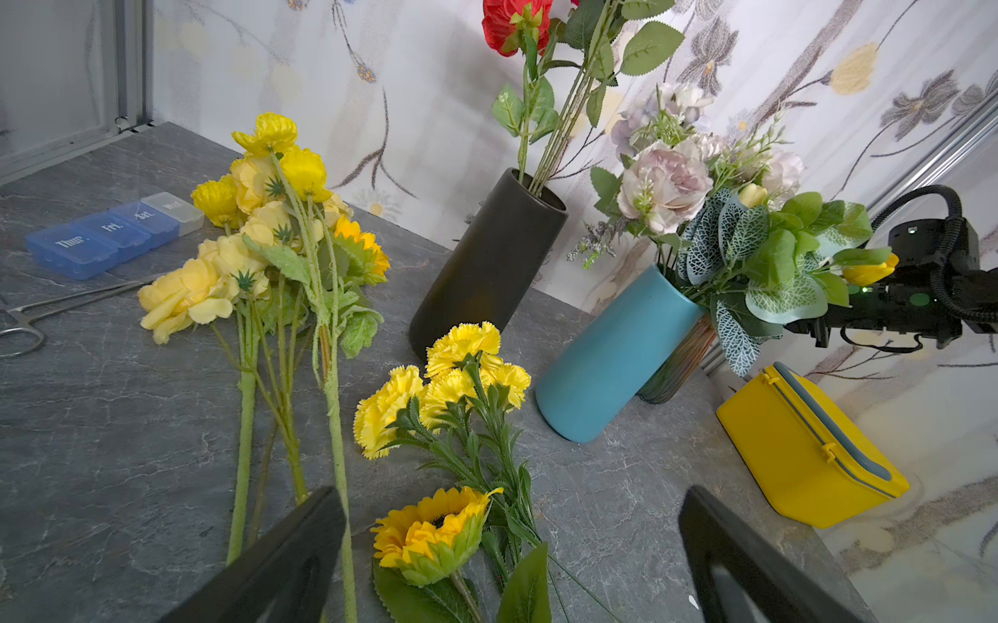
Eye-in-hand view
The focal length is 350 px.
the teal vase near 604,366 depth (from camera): 37.4 cm
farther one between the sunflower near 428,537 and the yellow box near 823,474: the yellow box
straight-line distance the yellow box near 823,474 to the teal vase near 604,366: 45.1 cm
